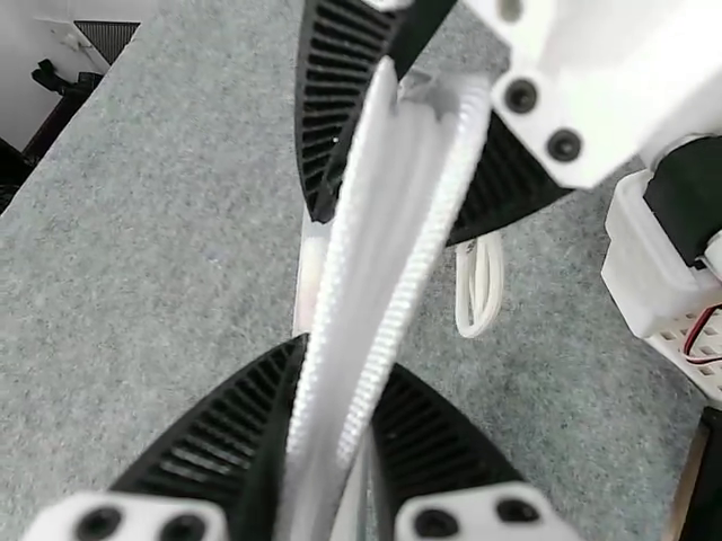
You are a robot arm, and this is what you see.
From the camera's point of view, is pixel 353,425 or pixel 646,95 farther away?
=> Pixel 353,425.
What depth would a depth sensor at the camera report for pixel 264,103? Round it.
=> 19 inches.
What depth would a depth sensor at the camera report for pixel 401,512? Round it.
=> 3 inches.
